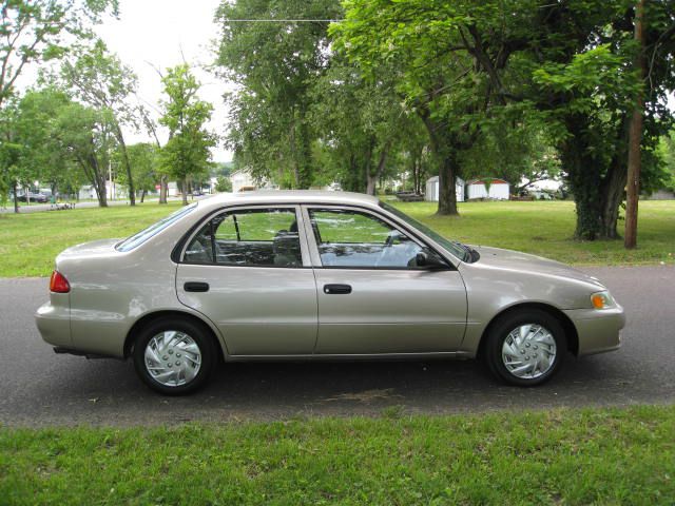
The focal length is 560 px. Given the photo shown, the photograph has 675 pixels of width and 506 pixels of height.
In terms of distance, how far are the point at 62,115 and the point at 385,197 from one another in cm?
3873

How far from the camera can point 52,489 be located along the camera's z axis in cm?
301

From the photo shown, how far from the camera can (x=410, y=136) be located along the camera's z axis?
1241 inches

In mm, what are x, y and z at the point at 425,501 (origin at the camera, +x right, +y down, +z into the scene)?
(458, 1292, 2916)

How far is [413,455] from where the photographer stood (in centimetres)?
336

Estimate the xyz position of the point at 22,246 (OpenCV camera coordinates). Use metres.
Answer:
(-9.12, -0.20, 16.23)

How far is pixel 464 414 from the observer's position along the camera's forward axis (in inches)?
160

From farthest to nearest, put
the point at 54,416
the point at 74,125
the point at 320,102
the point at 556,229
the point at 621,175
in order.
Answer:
the point at 74,125, the point at 320,102, the point at 556,229, the point at 621,175, the point at 54,416

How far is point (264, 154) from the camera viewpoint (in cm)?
2878

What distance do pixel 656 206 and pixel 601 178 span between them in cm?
2523

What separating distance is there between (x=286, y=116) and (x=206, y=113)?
900 inches

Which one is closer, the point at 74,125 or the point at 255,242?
the point at 255,242

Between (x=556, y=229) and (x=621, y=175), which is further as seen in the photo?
(x=556, y=229)

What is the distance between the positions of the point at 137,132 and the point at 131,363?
60.1 metres

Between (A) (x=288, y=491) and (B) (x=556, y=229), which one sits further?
(B) (x=556, y=229)

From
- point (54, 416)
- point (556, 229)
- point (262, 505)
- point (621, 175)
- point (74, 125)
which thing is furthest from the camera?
point (74, 125)

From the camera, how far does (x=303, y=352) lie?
14.6 feet

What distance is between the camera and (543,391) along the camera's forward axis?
4.53 meters

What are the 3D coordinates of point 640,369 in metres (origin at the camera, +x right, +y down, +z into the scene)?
(2.73, 1.05, 5.05)

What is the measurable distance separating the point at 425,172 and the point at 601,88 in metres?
60.0

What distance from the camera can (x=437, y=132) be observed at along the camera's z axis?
27906 mm

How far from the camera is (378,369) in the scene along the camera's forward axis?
5172 millimetres

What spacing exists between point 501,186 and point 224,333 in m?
61.8
